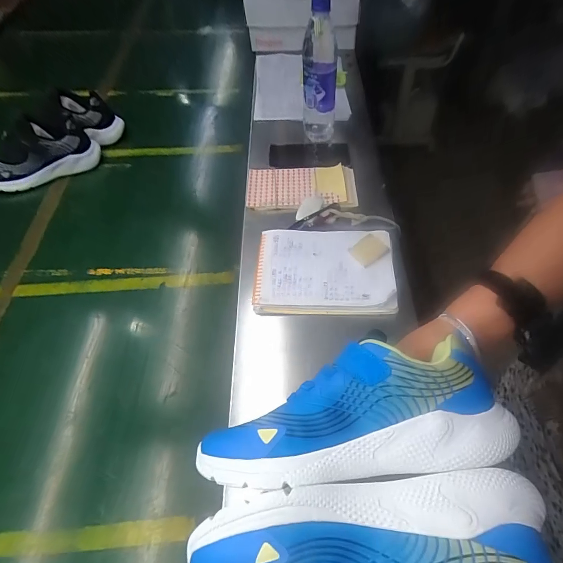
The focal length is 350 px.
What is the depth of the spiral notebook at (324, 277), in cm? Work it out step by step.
Opposite edges: (255, 274), (395, 274)
Real size ≈ 22.1 cm
Size in the image = 395 − 255 = 140 px
Depth = focal length × real size / size in the image = 350 × 22.1 / 140 = 55.3 cm
